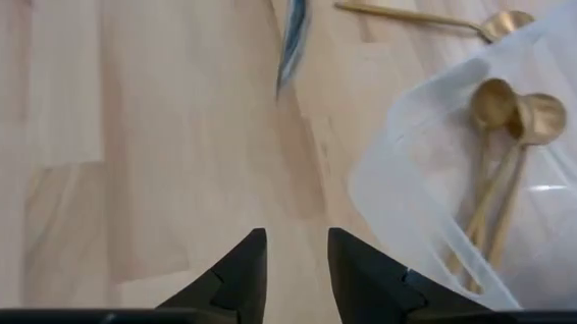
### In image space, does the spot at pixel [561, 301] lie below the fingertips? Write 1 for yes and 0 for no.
1

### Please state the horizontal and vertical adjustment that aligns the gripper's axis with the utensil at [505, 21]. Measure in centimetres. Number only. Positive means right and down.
19.7, -8.8

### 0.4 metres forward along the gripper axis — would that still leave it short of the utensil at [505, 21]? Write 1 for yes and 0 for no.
0

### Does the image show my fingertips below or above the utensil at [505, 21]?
below

